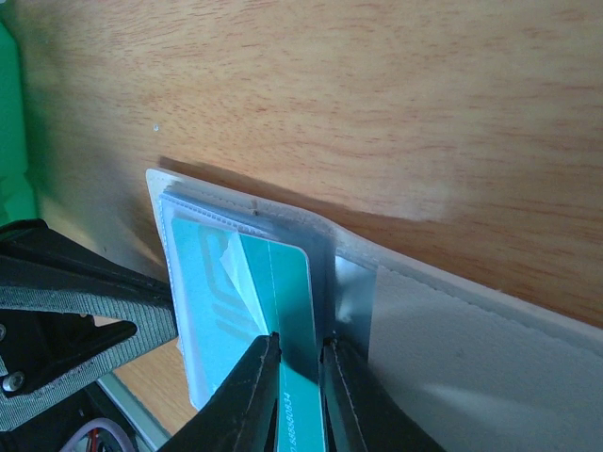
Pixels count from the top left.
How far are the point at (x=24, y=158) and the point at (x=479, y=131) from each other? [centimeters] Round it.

30 cm

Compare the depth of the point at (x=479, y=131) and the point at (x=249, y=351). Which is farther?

The point at (x=249, y=351)

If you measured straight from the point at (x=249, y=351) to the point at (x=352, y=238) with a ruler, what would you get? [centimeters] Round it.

3 cm

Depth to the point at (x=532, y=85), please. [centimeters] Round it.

5 cm

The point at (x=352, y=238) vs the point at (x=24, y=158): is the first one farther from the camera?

No

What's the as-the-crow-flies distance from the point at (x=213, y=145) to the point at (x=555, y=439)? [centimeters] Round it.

11 cm

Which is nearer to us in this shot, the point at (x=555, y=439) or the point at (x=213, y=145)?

The point at (x=555, y=439)

